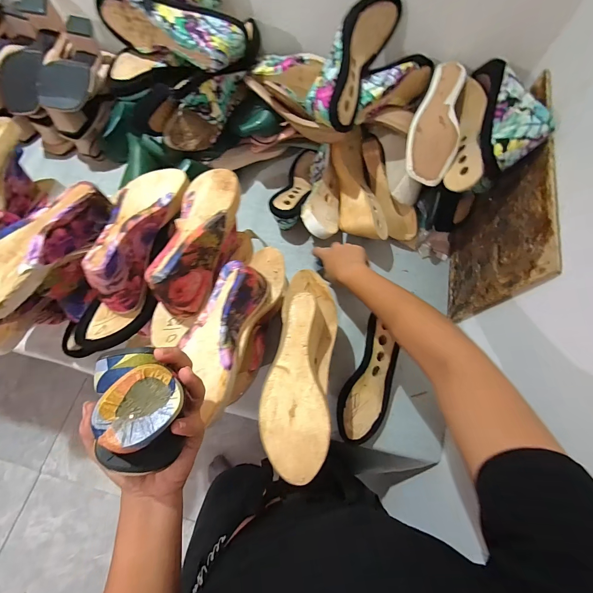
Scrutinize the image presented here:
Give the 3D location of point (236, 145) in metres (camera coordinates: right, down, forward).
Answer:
(-0.135, -0.342, 0.683)

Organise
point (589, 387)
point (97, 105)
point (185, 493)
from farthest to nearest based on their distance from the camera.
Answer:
point (185, 493) → point (97, 105) → point (589, 387)

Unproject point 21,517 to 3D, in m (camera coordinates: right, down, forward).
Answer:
(-1.028, 0.825, 1.124)

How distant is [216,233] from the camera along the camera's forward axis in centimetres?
42.0

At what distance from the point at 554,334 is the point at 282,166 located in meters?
0.61

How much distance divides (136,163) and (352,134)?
18.35 inches

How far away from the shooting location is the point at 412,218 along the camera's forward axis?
61.4 cm

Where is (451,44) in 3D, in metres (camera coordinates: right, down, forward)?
(0.306, -0.498, 0.594)

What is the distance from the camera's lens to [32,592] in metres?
1.06

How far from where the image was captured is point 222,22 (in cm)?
50.2

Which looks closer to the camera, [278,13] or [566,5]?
[566,5]

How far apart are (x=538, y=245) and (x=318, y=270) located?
35.2cm

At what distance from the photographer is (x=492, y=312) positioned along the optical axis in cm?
48.9

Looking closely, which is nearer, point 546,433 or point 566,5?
point 546,433

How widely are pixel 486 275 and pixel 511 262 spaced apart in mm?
64

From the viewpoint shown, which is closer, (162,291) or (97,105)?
(162,291)

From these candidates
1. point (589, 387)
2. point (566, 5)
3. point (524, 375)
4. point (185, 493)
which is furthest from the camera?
point (185, 493)

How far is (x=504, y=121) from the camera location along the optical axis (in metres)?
0.45

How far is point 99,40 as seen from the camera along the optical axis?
0.71 m

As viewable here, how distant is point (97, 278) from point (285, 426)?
0.30m

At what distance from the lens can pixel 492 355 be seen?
0.46m

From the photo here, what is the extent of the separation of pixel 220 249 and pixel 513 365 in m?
0.44

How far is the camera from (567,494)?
21.3 cm
